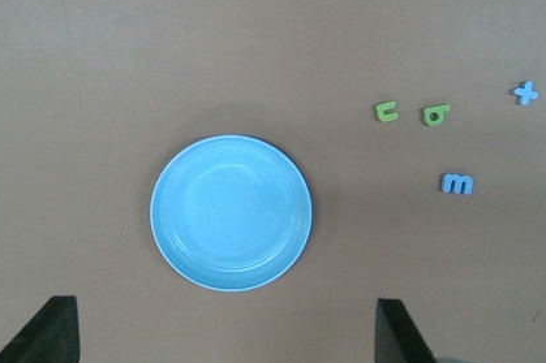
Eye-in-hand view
How wide is the blue plate from the gripper's point of view? Roughly is fine.
20 cm.
